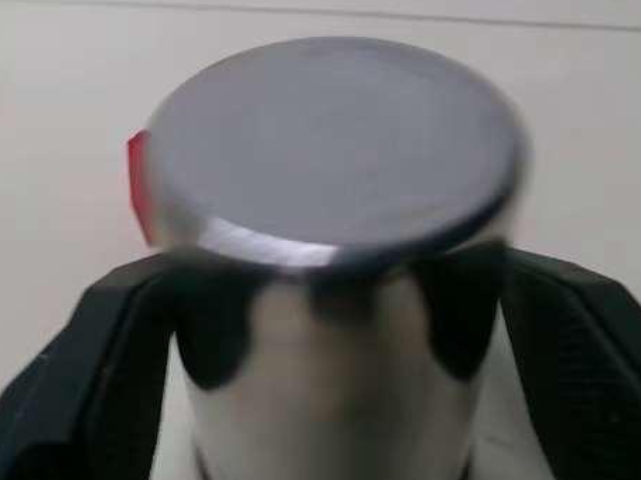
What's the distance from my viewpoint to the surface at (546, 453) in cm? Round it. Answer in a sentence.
Looking through the camera, the surface at (546, 453) is about 8 centimeters away.
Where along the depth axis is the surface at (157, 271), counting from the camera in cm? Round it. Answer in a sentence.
The camera's distance to the surface at (157, 271) comes out to 8 centimeters.
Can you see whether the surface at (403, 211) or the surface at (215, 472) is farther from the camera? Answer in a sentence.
When the surface at (403, 211) and the surface at (215, 472) are compared by camera distance, the farther is the surface at (215, 472).
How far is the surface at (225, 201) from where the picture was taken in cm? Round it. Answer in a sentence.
From where the picture was taken, the surface at (225, 201) is about 7 centimeters away.
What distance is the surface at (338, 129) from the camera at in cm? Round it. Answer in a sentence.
Looking through the camera, the surface at (338, 129) is about 8 centimeters away.
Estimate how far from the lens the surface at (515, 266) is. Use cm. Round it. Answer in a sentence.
Relative to the camera, the surface at (515, 266) sits at a depth of 9 centimeters.
